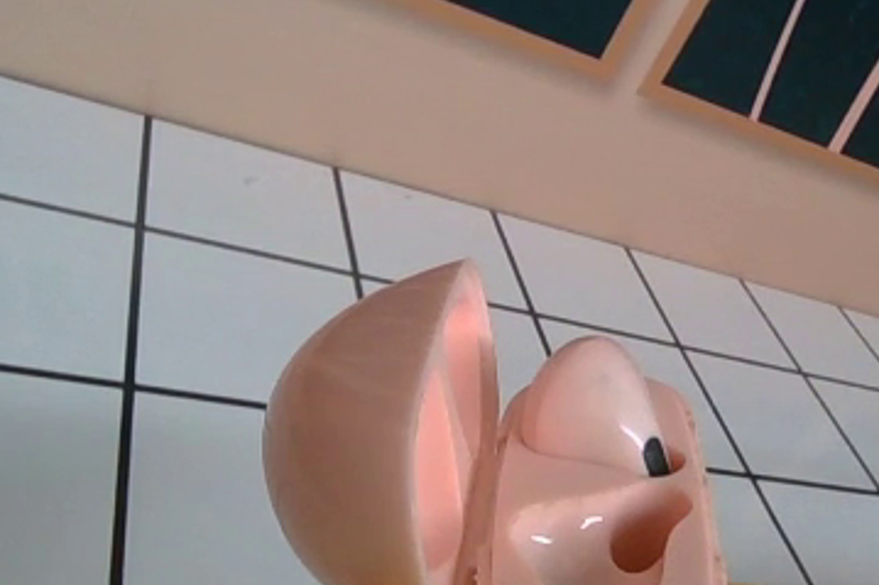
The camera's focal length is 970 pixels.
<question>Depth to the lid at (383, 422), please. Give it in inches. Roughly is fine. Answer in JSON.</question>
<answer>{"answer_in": 3}</answer>
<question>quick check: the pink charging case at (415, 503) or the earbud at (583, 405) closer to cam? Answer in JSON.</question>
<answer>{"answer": "pink charging case"}</answer>
